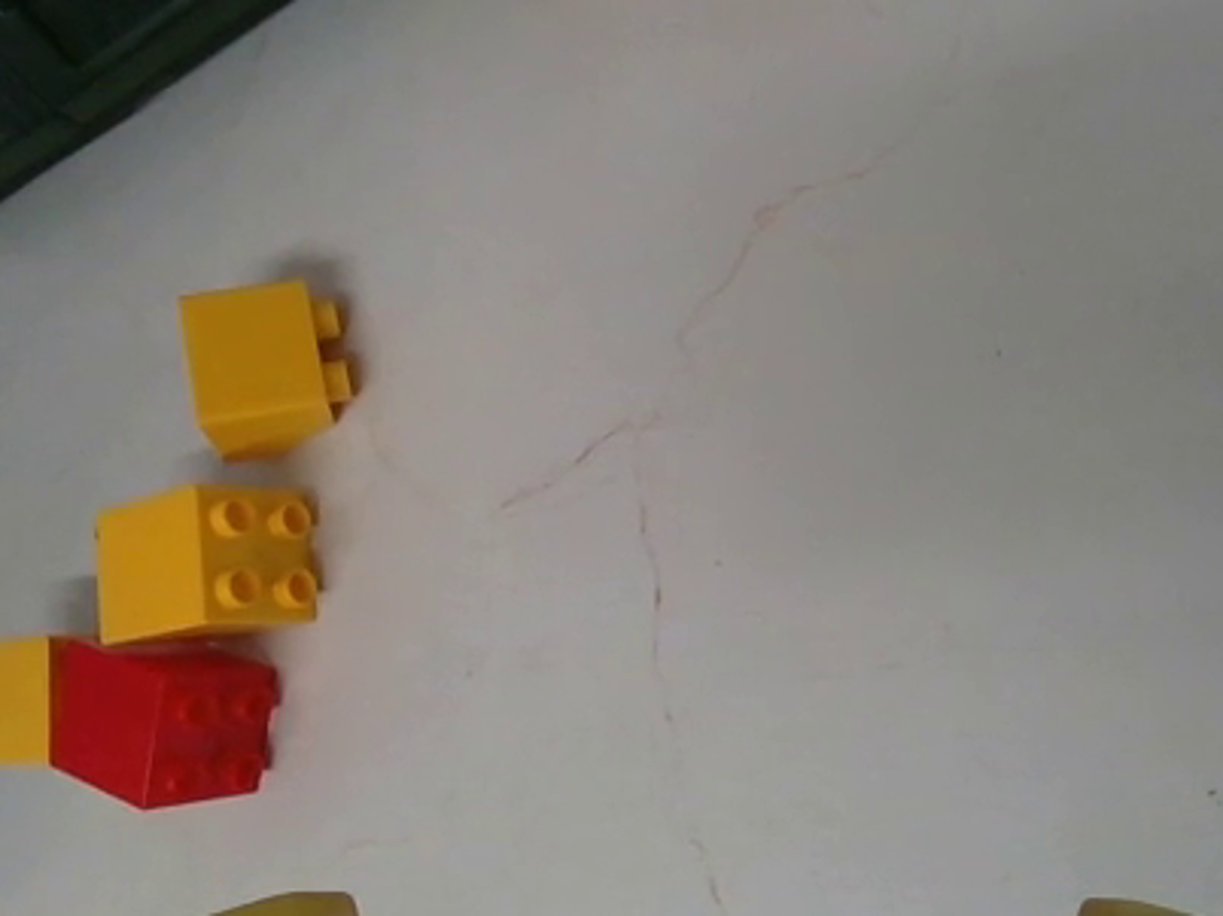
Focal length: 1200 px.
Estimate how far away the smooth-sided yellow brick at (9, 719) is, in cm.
29.5
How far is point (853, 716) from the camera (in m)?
0.21
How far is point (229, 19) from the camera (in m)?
0.28
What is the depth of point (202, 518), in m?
0.26
